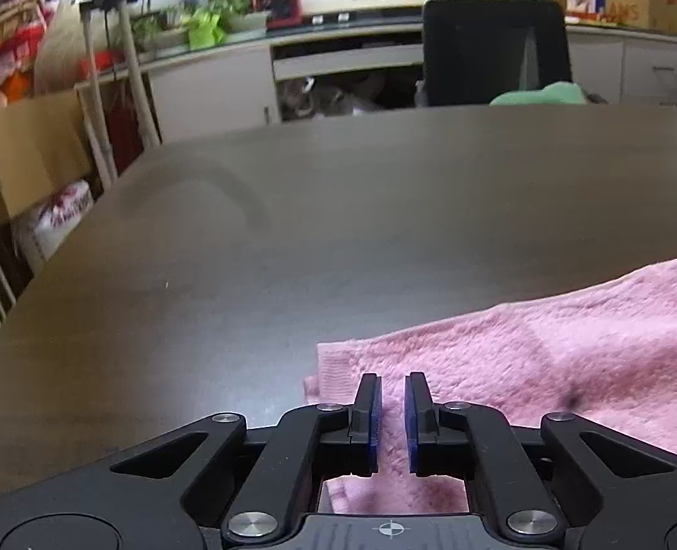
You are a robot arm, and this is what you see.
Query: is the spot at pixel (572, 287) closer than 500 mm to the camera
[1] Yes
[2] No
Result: [1]
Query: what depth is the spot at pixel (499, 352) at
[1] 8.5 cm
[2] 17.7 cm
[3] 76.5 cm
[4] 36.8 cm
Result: [2]
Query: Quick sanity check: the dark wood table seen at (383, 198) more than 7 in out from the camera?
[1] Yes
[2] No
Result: [1]
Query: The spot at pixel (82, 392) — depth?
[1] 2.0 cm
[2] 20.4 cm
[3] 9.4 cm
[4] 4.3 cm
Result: [2]
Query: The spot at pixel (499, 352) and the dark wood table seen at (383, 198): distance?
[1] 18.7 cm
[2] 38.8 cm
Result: [1]
